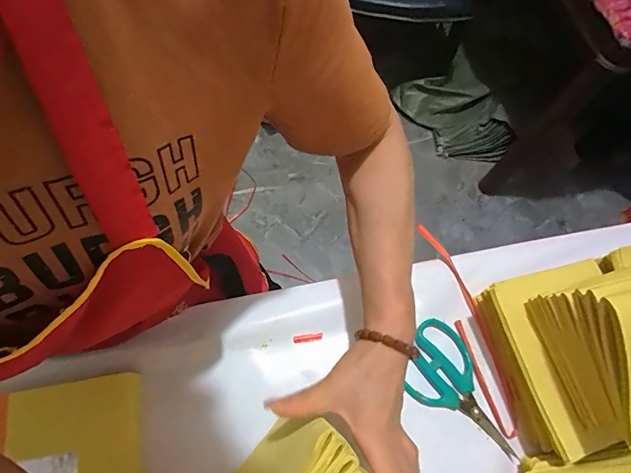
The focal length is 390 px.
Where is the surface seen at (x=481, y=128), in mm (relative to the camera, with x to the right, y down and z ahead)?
(651, -426, 1550)

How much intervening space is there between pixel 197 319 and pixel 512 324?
331 mm

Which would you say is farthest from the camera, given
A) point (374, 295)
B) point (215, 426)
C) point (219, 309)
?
point (219, 309)

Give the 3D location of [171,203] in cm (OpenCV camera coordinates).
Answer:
(-8.5, -1.9, 23.4)

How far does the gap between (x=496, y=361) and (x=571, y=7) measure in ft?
3.441

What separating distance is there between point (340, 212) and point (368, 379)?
1237mm

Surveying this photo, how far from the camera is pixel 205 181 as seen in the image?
246mm

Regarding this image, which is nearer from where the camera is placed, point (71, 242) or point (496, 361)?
point (71, 242)

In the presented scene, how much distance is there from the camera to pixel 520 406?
0.414 metres

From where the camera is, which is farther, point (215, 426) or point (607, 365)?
point (215, 426)

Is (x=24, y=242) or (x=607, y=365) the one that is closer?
(x=24, y=242)

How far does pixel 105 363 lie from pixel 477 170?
1.651 m

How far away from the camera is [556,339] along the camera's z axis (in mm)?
362

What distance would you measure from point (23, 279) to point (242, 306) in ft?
0.824

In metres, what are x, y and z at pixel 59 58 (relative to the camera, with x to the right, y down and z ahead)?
(-0.100, -0.070, 0.155)

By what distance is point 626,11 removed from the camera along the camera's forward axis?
0.855 m

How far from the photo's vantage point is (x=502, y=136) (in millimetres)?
1523

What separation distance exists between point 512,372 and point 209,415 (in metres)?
0.325

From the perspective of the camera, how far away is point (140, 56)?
0.176 meters

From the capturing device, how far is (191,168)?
0.757ft

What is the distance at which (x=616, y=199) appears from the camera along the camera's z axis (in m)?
1.565

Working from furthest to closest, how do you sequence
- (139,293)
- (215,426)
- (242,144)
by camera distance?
1. (215,426)
2. (139,293)
3. (242,144)

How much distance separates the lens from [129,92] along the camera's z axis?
181mm
